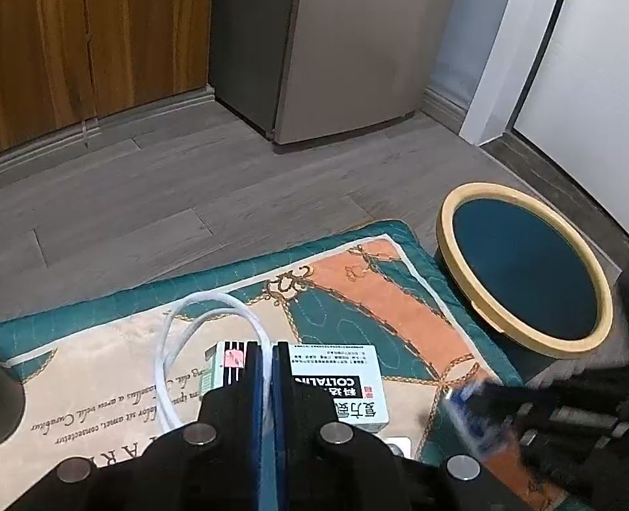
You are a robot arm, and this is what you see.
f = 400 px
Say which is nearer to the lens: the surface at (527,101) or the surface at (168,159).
the surface at (168,159)

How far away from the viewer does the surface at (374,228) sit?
approximately 17 inches

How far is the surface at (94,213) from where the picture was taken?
approximately 27 inches

